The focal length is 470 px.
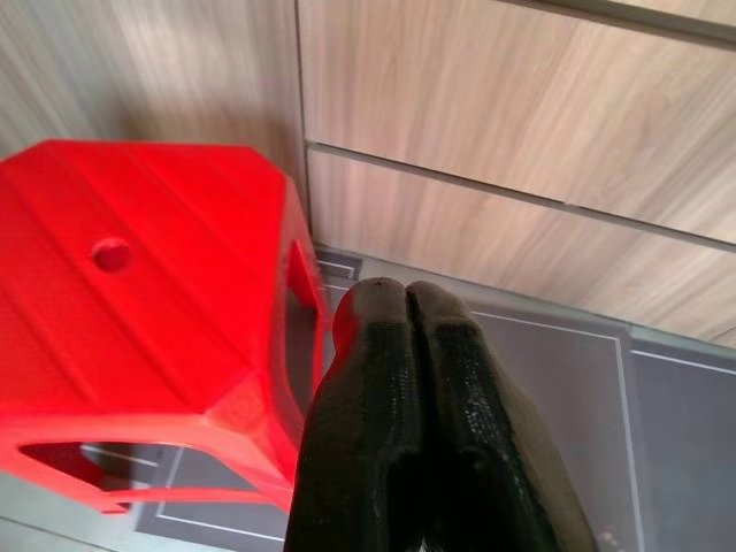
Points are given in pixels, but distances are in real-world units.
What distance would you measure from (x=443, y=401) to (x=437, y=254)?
74.5cm

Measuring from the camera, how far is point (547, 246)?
2.314 ft

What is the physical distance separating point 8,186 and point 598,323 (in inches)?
34.85

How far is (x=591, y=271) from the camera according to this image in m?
0.738

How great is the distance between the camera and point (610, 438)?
2.491ft

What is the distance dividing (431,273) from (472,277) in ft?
0.244

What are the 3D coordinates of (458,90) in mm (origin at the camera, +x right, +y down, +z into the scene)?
(92, -195, 504)

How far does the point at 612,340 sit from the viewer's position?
2.777ft

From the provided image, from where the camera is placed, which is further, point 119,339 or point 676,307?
point 676,307

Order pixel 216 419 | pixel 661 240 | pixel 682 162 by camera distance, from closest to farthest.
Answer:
pixel 216 419 → pixel 682 162 → pixel 661 240

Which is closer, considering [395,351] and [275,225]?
[395,351]

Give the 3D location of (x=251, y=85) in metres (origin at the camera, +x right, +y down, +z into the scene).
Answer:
(-0.148, -0.225, 0.567)

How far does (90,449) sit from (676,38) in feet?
2.955

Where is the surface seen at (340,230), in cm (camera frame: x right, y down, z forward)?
(-5.5, -6.8, 80.2)

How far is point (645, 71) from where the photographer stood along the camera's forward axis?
43.8 centimetres

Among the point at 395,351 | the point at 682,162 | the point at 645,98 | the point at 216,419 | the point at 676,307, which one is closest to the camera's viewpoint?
the point at 395,351

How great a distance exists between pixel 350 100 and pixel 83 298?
35.6cm

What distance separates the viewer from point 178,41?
536 mm

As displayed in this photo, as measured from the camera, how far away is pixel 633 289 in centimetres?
75.4

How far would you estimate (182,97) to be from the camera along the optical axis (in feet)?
2.007

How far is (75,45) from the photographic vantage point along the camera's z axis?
578 millimetres

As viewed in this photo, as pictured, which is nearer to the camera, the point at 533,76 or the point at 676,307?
the point at 533,76

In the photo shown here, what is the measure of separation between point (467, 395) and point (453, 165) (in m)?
0.571
